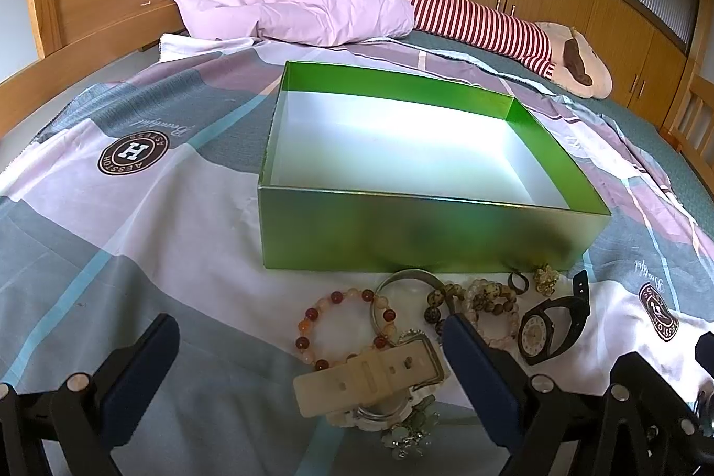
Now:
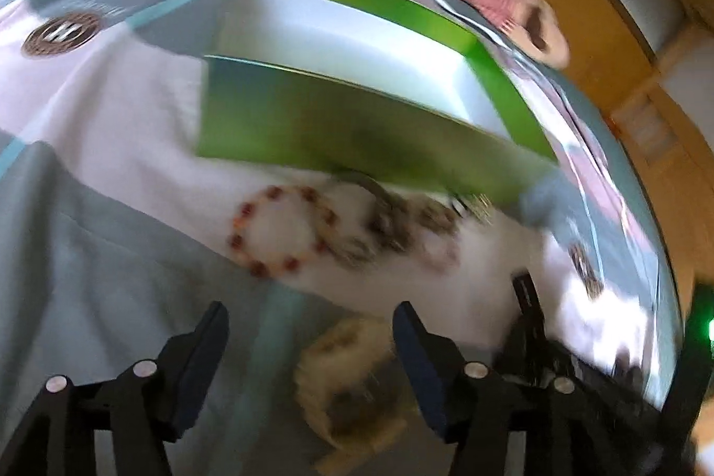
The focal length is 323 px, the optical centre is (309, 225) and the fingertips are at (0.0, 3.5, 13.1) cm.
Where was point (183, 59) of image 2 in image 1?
[244, 176]
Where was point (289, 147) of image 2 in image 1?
[347, 254]
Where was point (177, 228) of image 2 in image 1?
[251, 333]
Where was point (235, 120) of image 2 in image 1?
[294, 237]
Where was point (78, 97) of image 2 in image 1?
[155, 216]
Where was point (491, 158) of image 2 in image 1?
[545, 228]
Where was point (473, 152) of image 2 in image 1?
[526, 227]
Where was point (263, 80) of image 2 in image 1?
[314, 203]
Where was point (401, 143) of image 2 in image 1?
[453, 235]
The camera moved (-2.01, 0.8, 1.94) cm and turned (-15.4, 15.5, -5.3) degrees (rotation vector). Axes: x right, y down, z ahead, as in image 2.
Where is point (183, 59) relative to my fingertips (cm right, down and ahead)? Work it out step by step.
Same point in image 1: (244, 176)
Lens distortion: too large to triangulate
Depth ≈ 21.6 cm
Right of the camera ≈ -9.9 cm
Down from the camera ≈ -13.0 cm
From the fingertips = (right, down, depth) - fingertips = (-9.9, -13.0, 21.6) - (0.0, 3.5, 13.1) = (-9.9, -16.5, 8.5) cm
If I closed now, would that point be between the fingertips? no
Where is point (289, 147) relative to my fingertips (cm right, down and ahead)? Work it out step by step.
Same point in image 1: (347, 254)
Lens distortion: small
Without the rotation = (347, 254) rotated by (15.4, -15.5, 5.3) degrees = (260, 165)
Parallax in x = 260 - 289 = -29 px
Pixels from centre = 260 - 309 = -49 px
Depth = (focal length · move right - pixels from centre · move ahead) / parallax = (323 · (-2.01) - (-49) · 1.94) / (-29) = (-649.23 - (-95.06)) / (-29) = -554.17 / (-29) = 19.1 cm
Right of the camera = (x - centre x) · depth / focal length = (289 - 309) · 19.1 / 323 = -1.2 cm
Down from the camera = (y - centre y) · depth / focal length = (147 - 225) · 19.1 / 323 = -4.6 cm
From the fingertips = (right, down, depth) - fingertips = (-1.2, -4.6, 19.1) - (0.0, 3.5, 13.1) = (-1.2, -8.1, 6.0) cm
If I closed now, would that point be between the fingertips? no
